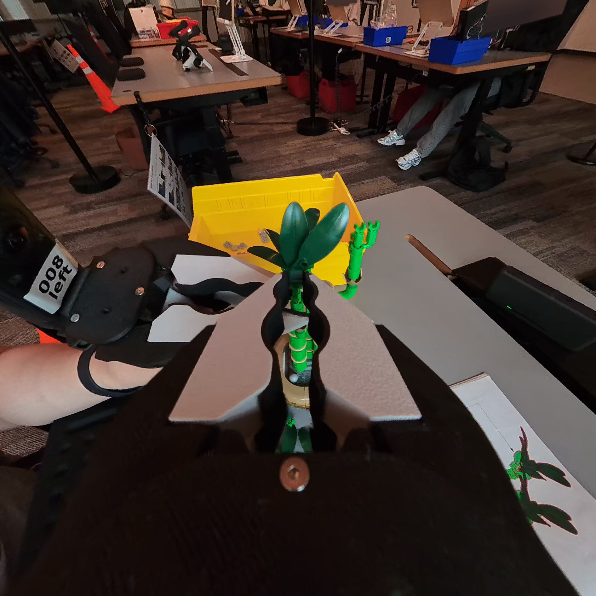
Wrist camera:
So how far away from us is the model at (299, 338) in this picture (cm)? about 23.1 cm
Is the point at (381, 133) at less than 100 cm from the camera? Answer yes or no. no
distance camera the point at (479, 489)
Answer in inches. about 2.0 in
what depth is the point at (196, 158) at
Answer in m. about 1.744 m
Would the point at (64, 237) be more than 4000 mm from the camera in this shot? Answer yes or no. no
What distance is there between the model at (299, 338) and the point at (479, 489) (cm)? about 18.3 cm
